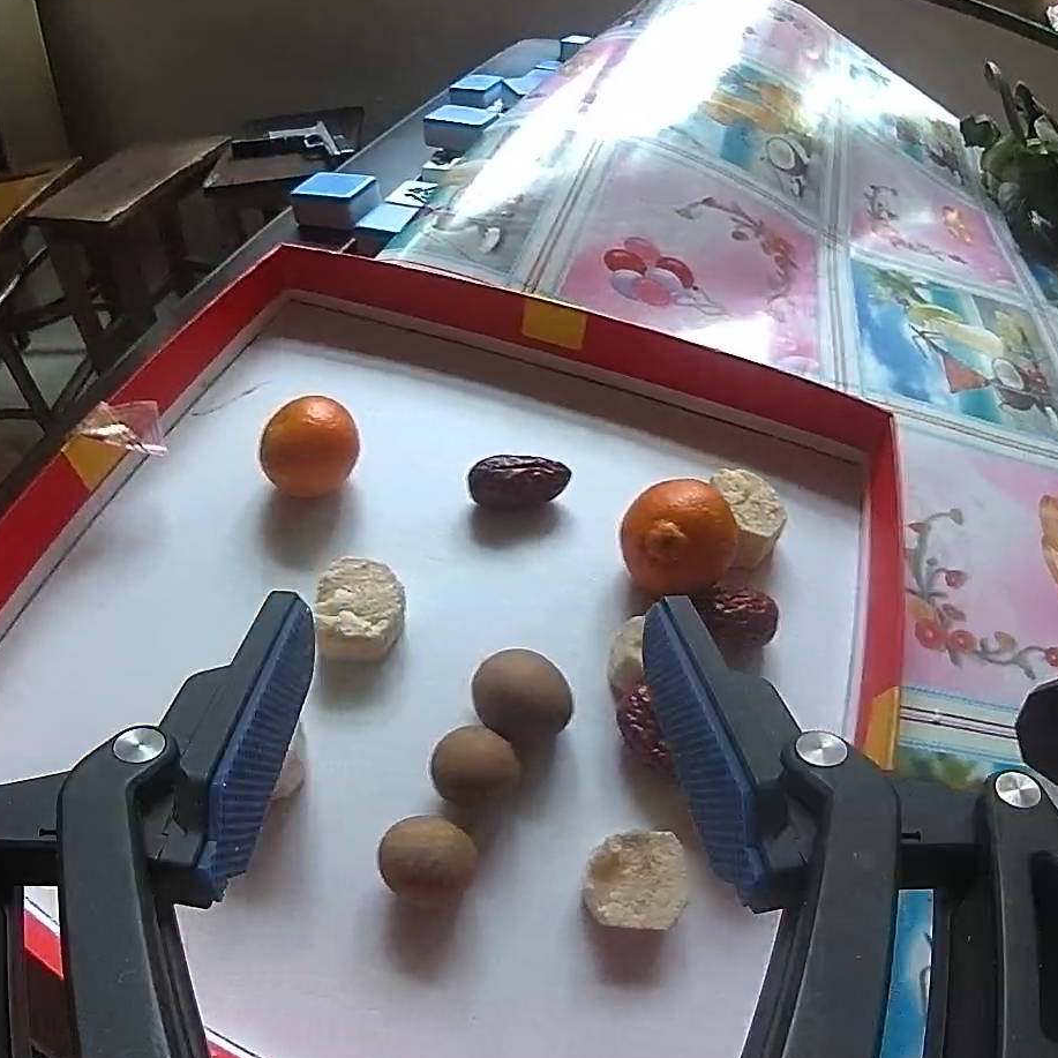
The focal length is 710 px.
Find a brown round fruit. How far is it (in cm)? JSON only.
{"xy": [519, 696], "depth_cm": 16.6}
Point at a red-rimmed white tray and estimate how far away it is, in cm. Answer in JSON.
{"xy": [494, 1023], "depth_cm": 12.5}
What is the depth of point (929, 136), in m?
0.469
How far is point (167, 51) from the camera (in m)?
1.398
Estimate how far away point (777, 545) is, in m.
0.222
